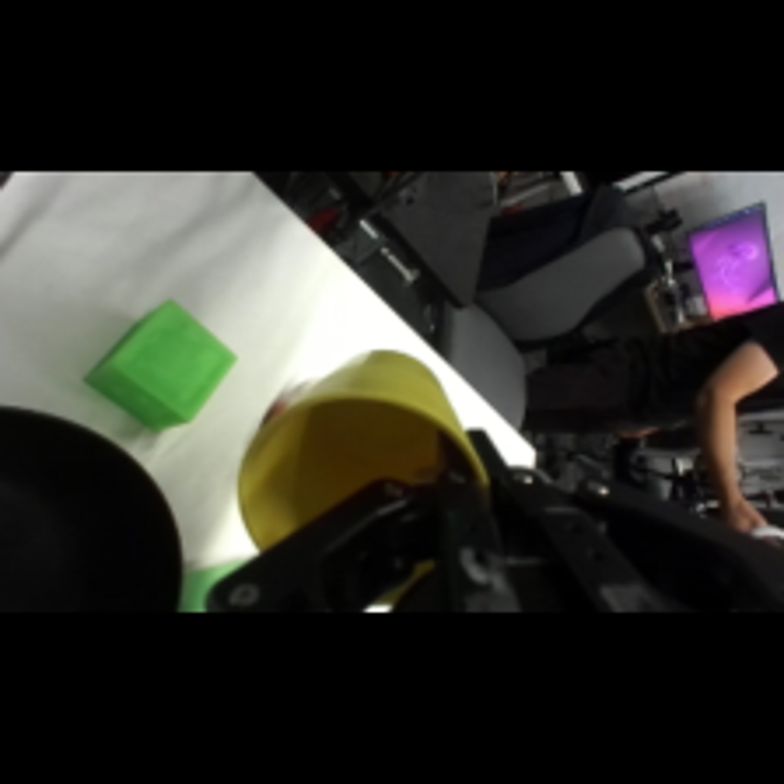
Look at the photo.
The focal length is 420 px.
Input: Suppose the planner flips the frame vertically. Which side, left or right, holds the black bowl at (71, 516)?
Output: left
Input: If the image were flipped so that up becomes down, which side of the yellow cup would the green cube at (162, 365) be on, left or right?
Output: left
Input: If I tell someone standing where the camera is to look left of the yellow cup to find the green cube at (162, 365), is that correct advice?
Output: yes
